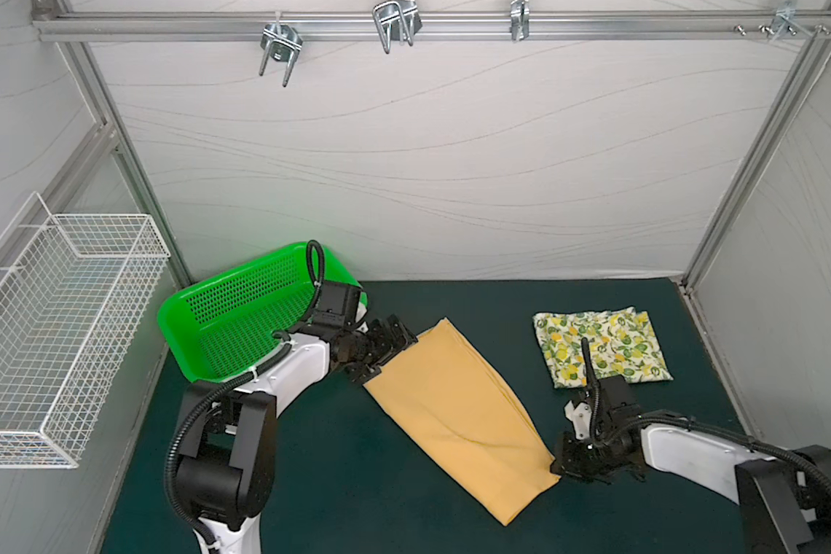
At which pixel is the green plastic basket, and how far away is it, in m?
(222, 327), 1.143 m
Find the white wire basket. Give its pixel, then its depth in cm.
(57, 312), 75.6 cm
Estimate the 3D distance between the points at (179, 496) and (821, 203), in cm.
105.3
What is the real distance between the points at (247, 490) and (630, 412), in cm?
53.4
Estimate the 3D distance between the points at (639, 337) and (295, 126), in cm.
80.4
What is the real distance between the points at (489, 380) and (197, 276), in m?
0.734
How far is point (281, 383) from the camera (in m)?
0.594
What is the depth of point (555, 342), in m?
1.094
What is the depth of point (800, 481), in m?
0.519
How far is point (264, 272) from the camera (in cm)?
116.8
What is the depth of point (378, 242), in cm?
119.1
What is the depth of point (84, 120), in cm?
90.8
